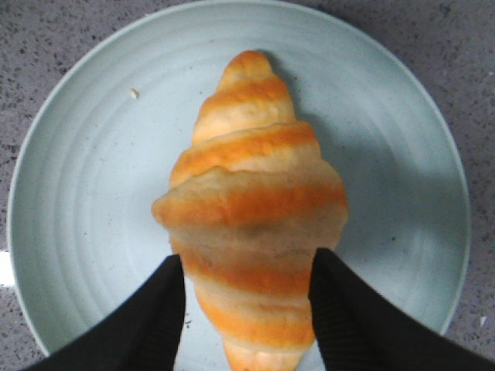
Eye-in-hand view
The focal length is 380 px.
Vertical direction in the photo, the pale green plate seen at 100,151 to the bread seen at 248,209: down.
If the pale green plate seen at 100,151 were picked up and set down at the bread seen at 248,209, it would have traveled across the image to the right.
